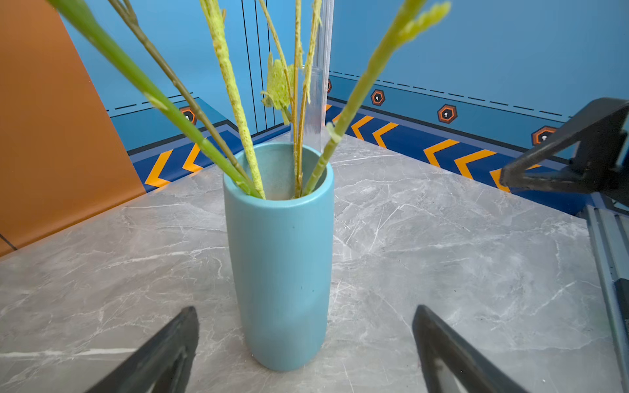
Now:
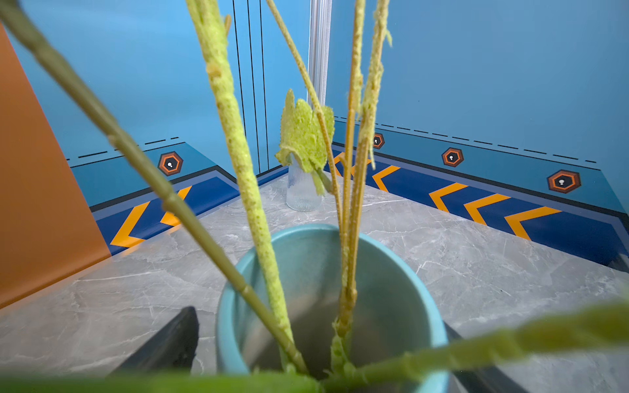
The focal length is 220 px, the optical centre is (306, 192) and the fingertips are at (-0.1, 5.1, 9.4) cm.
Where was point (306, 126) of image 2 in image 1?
[279, 78]
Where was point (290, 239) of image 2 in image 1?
[265, 149]
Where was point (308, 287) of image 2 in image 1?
[282, 187]
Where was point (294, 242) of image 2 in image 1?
[269, 151]
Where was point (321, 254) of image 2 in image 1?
[287, 162]
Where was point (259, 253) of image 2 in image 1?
[246, 151]
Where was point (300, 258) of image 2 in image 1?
[274, 164]
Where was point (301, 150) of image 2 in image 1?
[275, 95]
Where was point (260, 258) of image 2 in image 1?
[246, 154]
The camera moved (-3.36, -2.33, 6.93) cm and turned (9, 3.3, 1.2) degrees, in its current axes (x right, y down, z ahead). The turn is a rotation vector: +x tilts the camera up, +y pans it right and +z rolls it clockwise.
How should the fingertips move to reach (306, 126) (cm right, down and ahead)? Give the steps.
Match in image 1: (279, 78)
Lens distortion: small
With the camera's turn undone = (279, 78) rotated by (-9, -3.3, -1.2) degrees = (266, 119)
Disparity in x = 266 − 306 = -40 px
Pixels from centre = 266 − 306 = -40 px
Depth = (focal length × move right − pixels from centre × move ahead) / disparity = (220 × (-3.36) − (-40) × 6.93) / (-40) = (-739.2 − (-277.2)) / (-40) = -462 / (-40) = 11.6 cm
Right of the camera ≈ 0.0 cm
Down from the camera ≈ -3.3 cm
From the fingertips = (right, down, depth) − fingertips = (0.0, -3.3, 11.6) − (-0.1, 5.1, 9.4) = (0.1, -8.4, 2.2) cm
Is that point where the fingertips would close? no
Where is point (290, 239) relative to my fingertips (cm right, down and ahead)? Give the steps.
Match in image 1: (265, 149)
Lens distortion: small, but non-square pixels can throw off triangulation
Estimated depth ≈ 9.8 cm
Right of the camera ≈ -0.7 cm
Down from the camera ≈ 1.9 cm
From the fingertips = (right, down, depth) − fingertips = (-0.7, 1.9, 9.8) − (-0.1, 5.1, 9.4) = (-0.6, -3.2, 0.4) cm
Is that point where the fingertips would close? no
